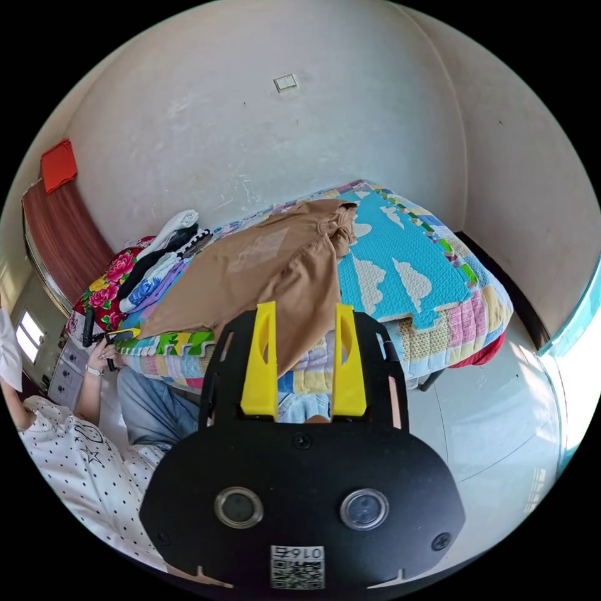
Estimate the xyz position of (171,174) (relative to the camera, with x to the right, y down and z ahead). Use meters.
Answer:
(-0.950, -0.935, 0.841)

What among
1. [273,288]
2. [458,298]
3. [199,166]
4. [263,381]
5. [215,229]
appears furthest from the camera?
[215,229]

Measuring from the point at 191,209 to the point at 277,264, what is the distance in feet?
3.852

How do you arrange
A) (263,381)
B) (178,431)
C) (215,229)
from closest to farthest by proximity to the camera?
(263,381) < (178,431) < (215,229)

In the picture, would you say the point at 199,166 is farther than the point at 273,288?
Yes

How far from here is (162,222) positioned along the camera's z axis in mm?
1094

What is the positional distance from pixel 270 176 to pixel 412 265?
108.4 centimetres

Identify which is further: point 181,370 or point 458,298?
point 181,370

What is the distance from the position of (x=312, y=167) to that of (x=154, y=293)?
115.0 centimetres

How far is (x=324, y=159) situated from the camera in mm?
863

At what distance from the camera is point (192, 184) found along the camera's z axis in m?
0.927

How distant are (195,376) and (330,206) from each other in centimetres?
69.9

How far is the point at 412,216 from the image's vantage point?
39.4 centimetres

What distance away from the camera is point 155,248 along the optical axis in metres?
0.841

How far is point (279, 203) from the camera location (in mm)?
1067

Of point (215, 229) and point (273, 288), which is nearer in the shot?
point (273, 288)

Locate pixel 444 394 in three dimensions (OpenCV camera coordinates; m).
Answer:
(0.693, 0.441, 0.632)

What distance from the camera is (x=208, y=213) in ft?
3.617

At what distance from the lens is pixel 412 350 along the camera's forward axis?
0.767 ft

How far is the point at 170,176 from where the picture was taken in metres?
0.850

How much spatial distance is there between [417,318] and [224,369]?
0.821 ft

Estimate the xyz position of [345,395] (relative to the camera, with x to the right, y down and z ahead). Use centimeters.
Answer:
(1.7, 3.6, 6.3)

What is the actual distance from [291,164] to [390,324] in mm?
1125
